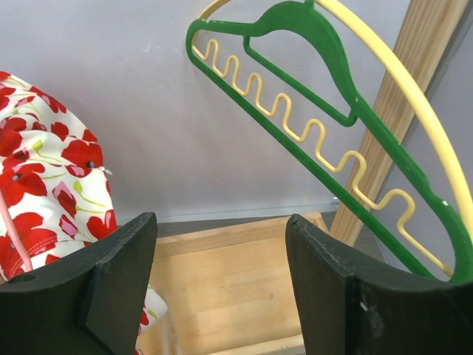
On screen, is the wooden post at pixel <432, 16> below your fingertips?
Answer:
no
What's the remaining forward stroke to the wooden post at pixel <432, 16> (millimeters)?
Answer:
221
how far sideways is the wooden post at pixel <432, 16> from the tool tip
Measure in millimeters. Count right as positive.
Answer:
+195
